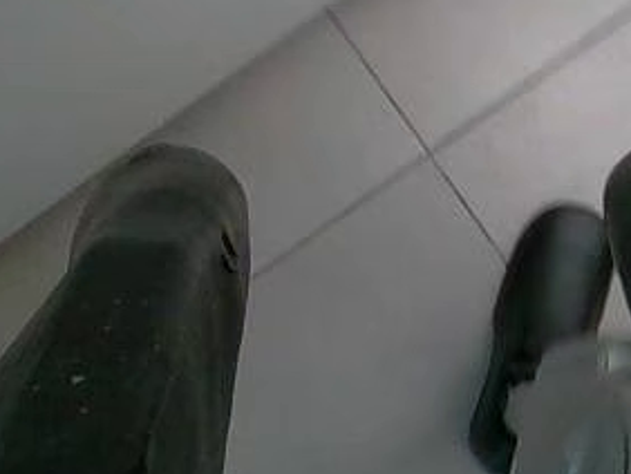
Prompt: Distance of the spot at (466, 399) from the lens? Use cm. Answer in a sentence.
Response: The camera is separated from the spot at (466, 399) by 62.8 centimetres.

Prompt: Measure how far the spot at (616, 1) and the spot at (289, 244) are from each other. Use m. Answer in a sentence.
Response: Going straight from the spot at (616, 1) to the spot at (289, 244) covers 0.275 metres.

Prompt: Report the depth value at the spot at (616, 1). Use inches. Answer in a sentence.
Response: The z-distance from the camera to the spot at (616, 1) is 23.1 inches.

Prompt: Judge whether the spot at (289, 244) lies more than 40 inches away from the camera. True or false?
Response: false

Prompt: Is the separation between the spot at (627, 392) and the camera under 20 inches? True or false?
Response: true

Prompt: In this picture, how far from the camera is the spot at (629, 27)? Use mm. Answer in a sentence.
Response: In camera coordinates, the spot at (629, 27) has a depth of 589 millimetres.

